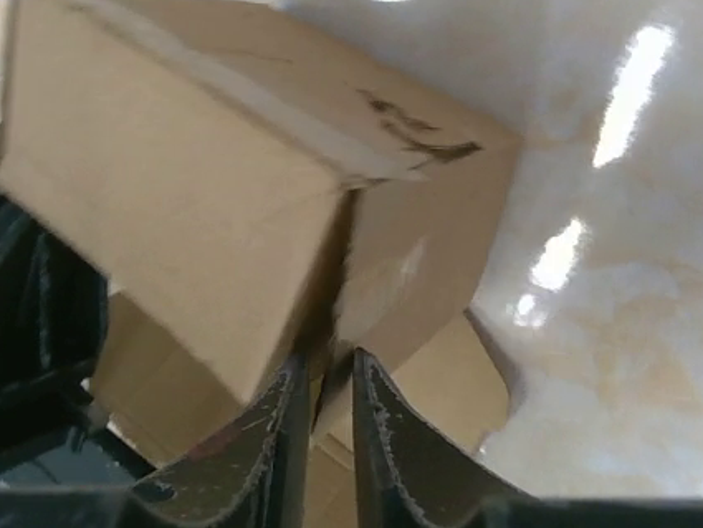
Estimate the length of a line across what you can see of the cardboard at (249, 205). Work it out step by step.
Physical size ≈ 15.2 cm
Endpoints: (3, 78), (459, 314)
Size in the image = √((459 − 3)² + (314 − 78)²) = 513 px
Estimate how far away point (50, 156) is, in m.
0.167
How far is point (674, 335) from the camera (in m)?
0.200
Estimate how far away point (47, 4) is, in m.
0.152
